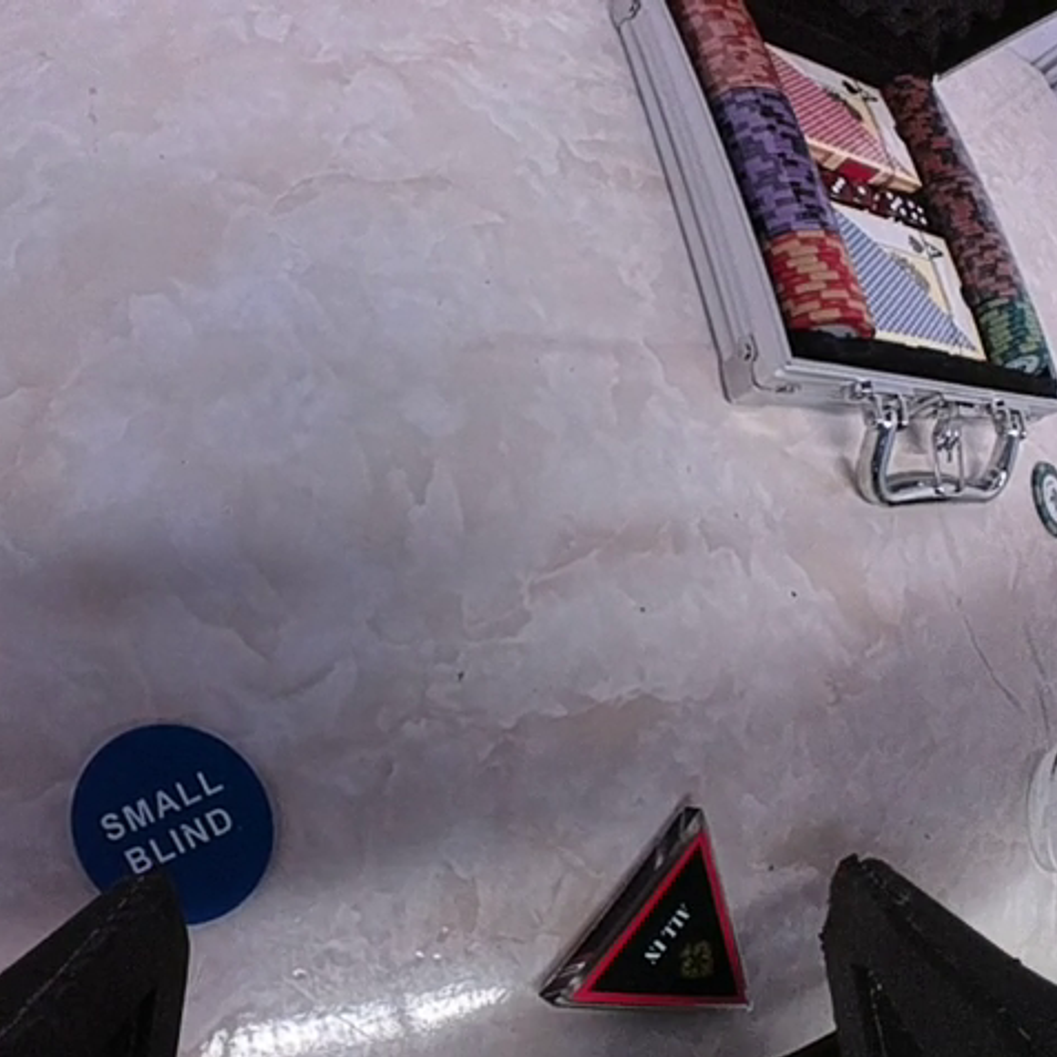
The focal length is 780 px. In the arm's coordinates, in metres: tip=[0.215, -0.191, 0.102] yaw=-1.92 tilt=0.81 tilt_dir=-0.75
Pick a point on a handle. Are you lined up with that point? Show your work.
Handle: at (945, 481)
Going straight down, the gripper lands at: (350, 842)
Error right in the picture: about 0.234 m
Error up in the picture: about 0.117 m
Picture right, in the arm's axes = (cos(yaw), sin(yaw)) = (cos(-1.92), sin(-1.92)) = (-0.342, -0.940)
Picture up, in the arm's axes = (-sin(yaw), cos(yaw)) = (0.940, -0.342)
Move = error right * picture right + error up * picture up = 0.234 * (-0.342, -0.940) + 0.117 * (0.940, -0.342) = (0.030, -0.260) m
Goal = tip + move = (0.215, -0.191) + (0.030, -0.260) = (0.245, -0.451) m
Distance to move = sqrt(0.030^2 + (-0.260)^2) = 0.262 m
Lined up (within 0.02 m)? 0.262 >= 0.02, so no
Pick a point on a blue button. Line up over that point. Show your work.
Blue button: at (167, 798)
Going straight down, the gripper lands at: (350, 842)
Error right in the picture: about -0.045 m
Error up in the picture: about 0.010 m
Picture right, in the arm's axes = (cos(yaw), sin(yaw)) = (cos(-1.92), sin(-1.92)) = (-0.342, -0.940)
Picture up, in the arm's axes = (-sin(yaw), cos(yaw)) = (0.940, -0.342)
Move = error right * picture right + error up * picture up = -0.045 * (-0.342, -0.940) + 0.010 * (0.940, -0.342) = (0.025, 0.039) m
Goal = tip + move = (0.215, -0.191) + (0.025, 0.039) = (0.240, -0.152) m
Distance to move = sqrt(0.025^2 + 0.039^2) = 0.046 m
Lined up to begin with (within 0.02 m)? 0.046 >= 0.02, so no
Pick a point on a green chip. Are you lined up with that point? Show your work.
Green chip: at (1049, 488)
Going straight down, the gripper lands at: (350, 842)
Error right in the picture: about 0.348 m
Error up in the picture: about 0.130 m
Picture right, in the arm's axes = (cos(yaw), sin(yaw)) = (cos(-1.92), sin(-1.92)) = (-0.342, -0.940)
Picture up, in the arm's axes = (-sin(yaw), cos(yaw)) = (0.940, -0.342)
Move = error right * picture right + error up * picture up = 0.348 * (-0.342, -0.940) + 0.130 * (0.940, -0.342) = (0.003, -0.372) m
Goal = tip + move = (0.215, -0.191) + (0.003, -0.372) = (0.218, -0.563) m
Distance to move = sqrt(0.003^2 + (-0.372)^2) = 0.372 m
Lined up (within 0.02 m)? 0.372 >= 0.02, so no
